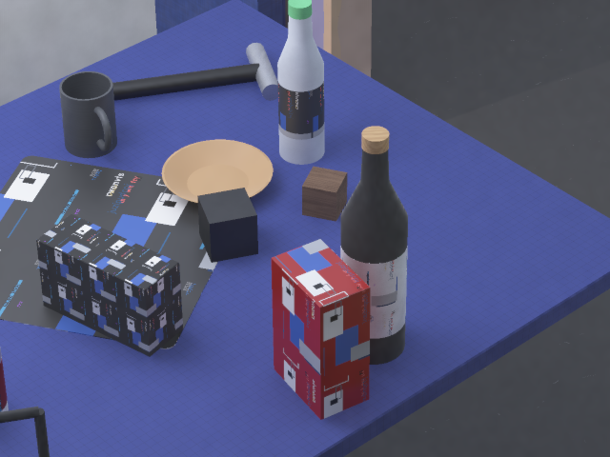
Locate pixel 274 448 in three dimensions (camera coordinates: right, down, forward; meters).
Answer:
(-0.034, 0.245, 2.319)

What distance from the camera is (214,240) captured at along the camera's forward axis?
2.565 meters

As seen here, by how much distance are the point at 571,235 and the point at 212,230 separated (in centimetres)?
45.4

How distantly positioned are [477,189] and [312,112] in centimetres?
23.7

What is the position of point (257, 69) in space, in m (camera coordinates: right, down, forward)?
(-0.065, -0.220, 2.894)

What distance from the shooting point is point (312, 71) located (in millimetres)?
2670

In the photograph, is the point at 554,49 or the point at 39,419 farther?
the point at 554,49

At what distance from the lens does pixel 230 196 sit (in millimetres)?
2592

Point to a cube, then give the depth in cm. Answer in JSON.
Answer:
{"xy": [228, 225], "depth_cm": 255.7}

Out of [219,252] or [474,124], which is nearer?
[219,252]

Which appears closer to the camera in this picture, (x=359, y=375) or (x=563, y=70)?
(x=359, y=375)

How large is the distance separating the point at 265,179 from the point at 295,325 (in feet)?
1.328

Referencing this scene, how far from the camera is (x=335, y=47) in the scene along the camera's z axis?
12.896ft

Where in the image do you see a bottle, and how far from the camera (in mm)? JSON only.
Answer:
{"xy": [378, 246], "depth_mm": 2325}

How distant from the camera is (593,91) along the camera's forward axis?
427.2cm

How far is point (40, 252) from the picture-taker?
97.14 inches

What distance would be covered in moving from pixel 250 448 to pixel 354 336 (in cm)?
17.1

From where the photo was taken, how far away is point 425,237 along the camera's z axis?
262.3cm

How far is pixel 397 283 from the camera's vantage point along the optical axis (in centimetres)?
237.1
